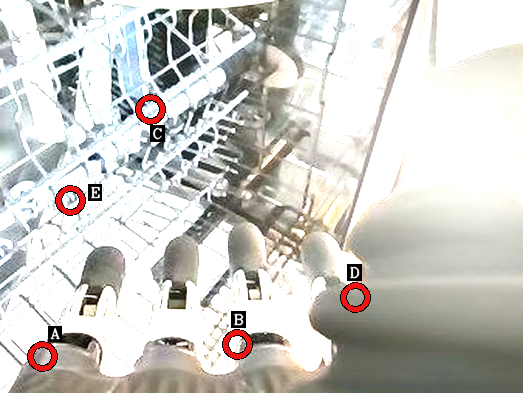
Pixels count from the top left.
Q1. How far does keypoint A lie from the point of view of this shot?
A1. Roughly 12 cm.

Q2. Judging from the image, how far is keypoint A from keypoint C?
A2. Roughly 34 cm.

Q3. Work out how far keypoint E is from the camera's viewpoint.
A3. Roughly 43 cm.

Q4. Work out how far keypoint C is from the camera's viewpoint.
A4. Roughly 44 cm.

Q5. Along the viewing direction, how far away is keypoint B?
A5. Roughly 15 cm.

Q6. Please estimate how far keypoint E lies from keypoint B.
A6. Roughly 32 cm.

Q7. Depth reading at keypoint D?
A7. Roughly 6 cm.

